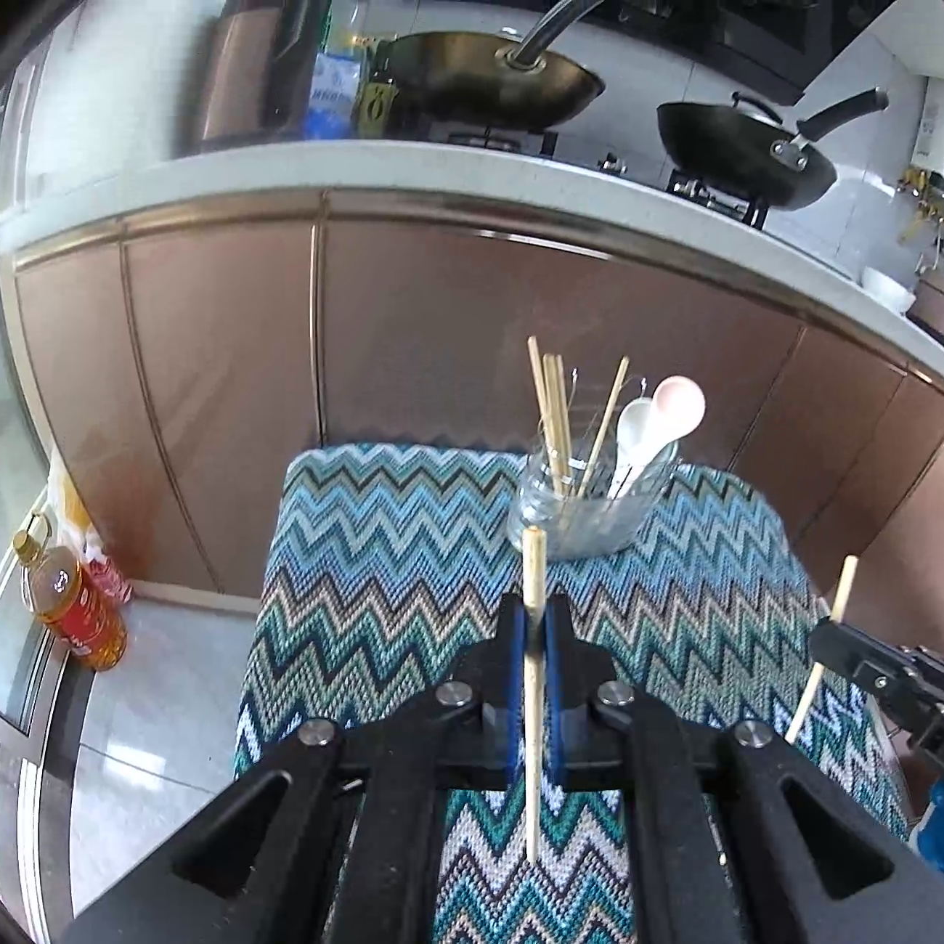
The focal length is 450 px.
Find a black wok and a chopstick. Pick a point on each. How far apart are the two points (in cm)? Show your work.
Black wok: pixel (745, 155), depth: about 45.9 cm
Chopstick: pixel (608, 414), depth: about 38.4 cm
Gap across the image: about 48.4 cm
Depth gap = 45.9 - 38.4 = 7.5 cm
Distance = sqrt(gap across the image^2 + depth gap^2) = sqrt(48.4^2 + 7.5^2) = 49.0 cm
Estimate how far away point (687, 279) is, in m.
0.421
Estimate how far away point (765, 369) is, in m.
0.513
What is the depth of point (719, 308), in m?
0.448
